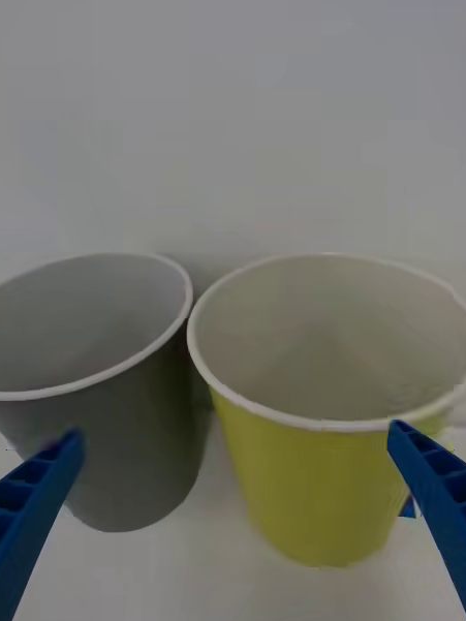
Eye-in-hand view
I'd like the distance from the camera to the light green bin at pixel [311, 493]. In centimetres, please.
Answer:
approx. 27.4 centimetres
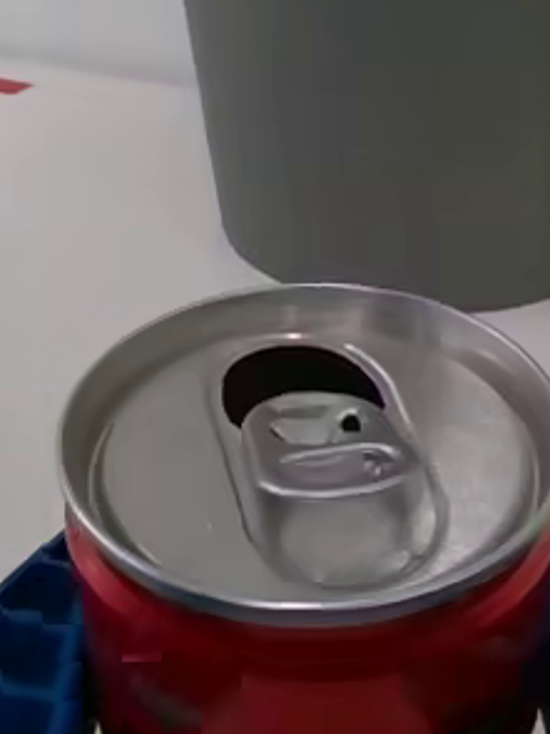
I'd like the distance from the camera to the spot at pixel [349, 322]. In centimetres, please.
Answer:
approx. 12.3 centimetres
